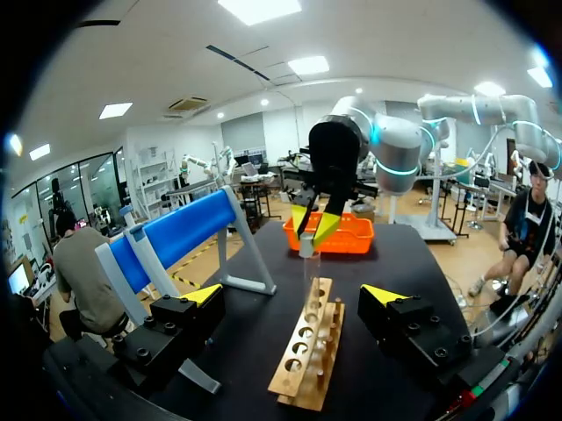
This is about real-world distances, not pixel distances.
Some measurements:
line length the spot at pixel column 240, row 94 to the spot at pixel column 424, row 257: 4.40 meters
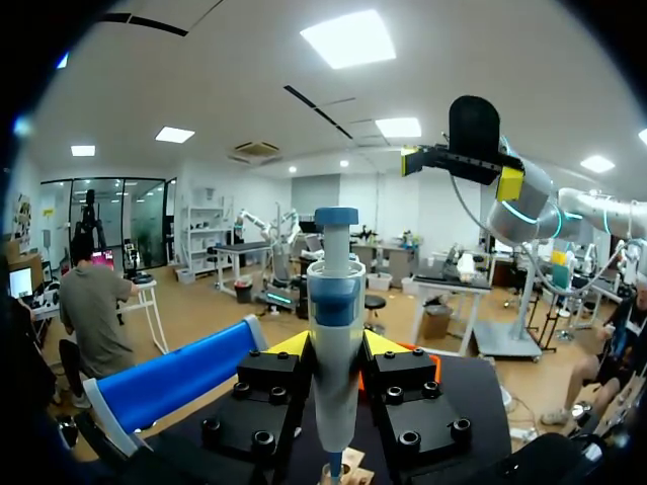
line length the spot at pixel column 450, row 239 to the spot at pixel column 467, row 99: 5.12 meters
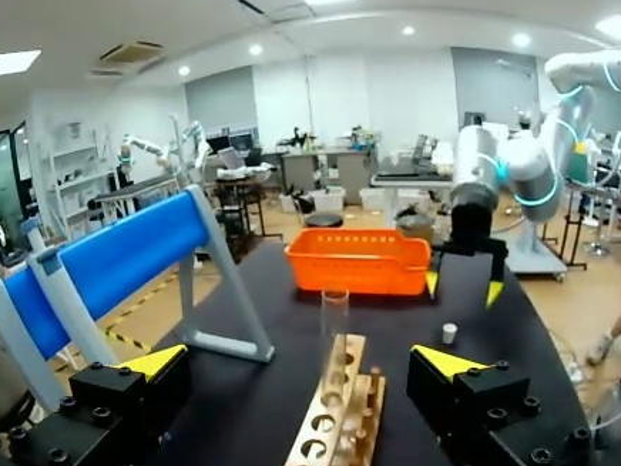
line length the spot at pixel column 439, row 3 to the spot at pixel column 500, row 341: 3.85 meters
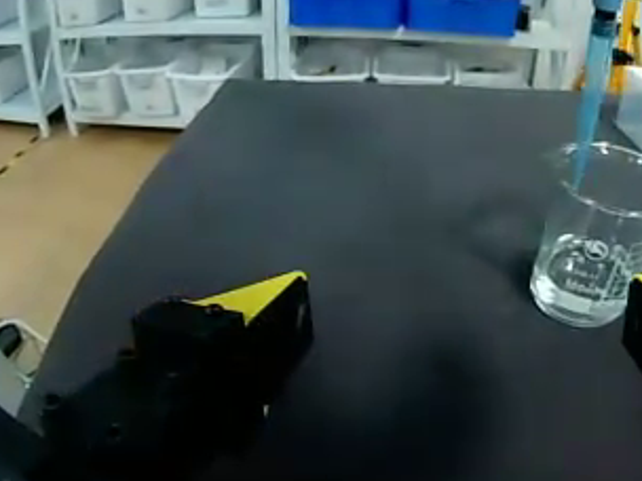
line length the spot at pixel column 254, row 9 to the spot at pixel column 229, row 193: 1.60 meters
